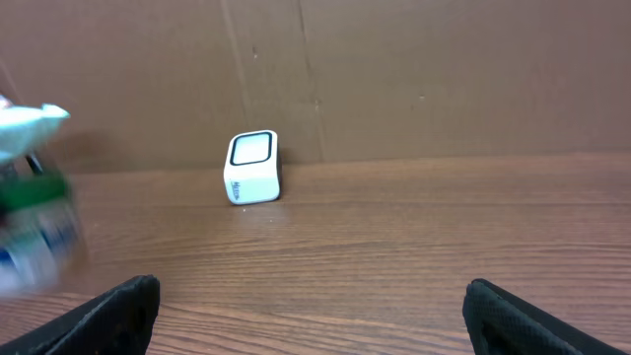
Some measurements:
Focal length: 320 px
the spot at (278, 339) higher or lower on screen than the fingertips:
Lower.
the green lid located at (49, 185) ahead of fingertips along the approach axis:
6.2 in.
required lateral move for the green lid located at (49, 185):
Left.
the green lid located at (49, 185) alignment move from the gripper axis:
Left 8.5 in, down 1.7 in.
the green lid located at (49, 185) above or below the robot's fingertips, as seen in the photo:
Above.
